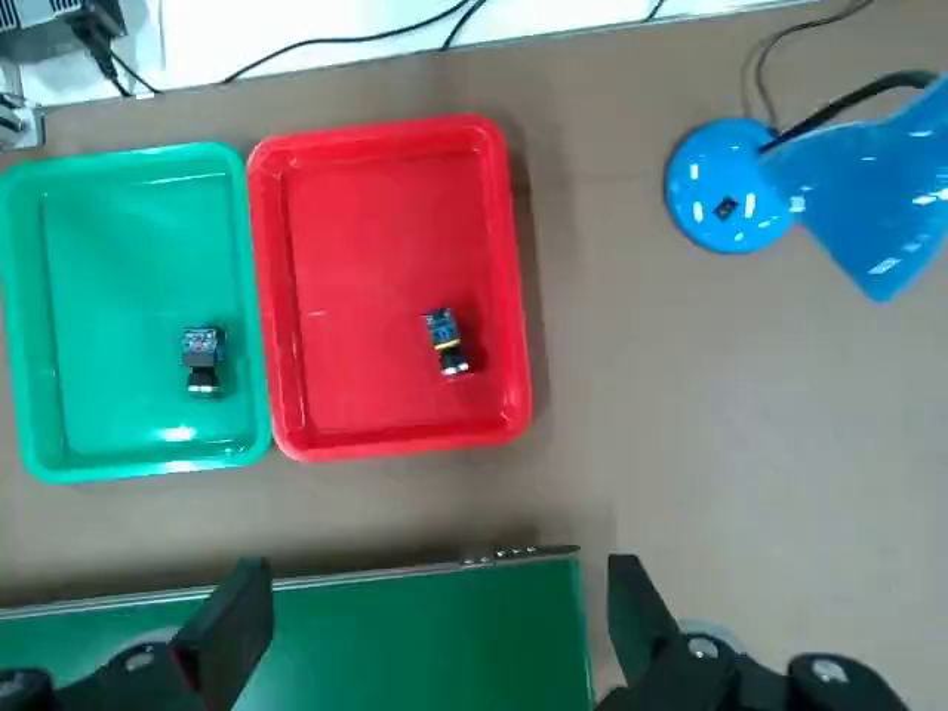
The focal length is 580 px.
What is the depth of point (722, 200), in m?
0.579
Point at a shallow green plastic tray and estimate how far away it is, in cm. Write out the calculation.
Location: (126, 245)
Edge pixels: (115, 155), (147, 473)
Span in the image = sqrt((147 - 115)^2 + (473 - 155)^2) = 320 px
Actual span: about 32.7 cm
Depth = focal length * actual span / span in the image = 580 * 32.7 / 320 = 59.3 cm
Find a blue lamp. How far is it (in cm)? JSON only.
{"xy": [864, 184], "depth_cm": 29.4}
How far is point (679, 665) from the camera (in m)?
0.091
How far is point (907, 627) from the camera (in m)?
0.595
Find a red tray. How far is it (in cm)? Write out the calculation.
Location: (382, 222)
Edge pixels: (372, 126), (407, 451)
Span in the image = sqrt((407 - 372)^2 + (451 - 126)^2) = 327 px
Actual span: about 32.8 cm
Depth = focal length * actual span / span in the image = 580 * 32.8 / 327 = 58.2 cm
